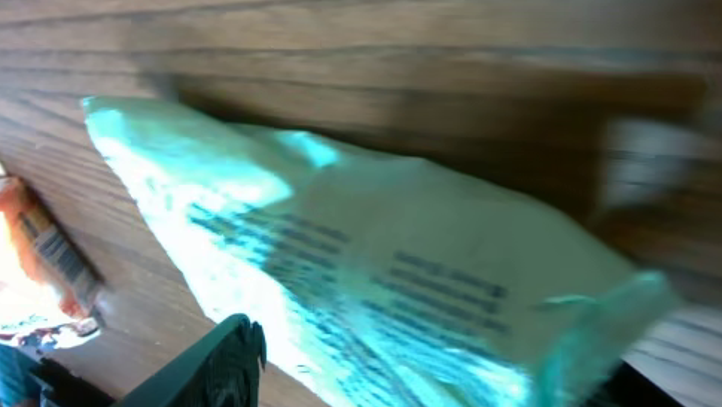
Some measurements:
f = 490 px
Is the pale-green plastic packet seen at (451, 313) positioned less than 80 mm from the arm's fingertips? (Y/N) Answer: Y
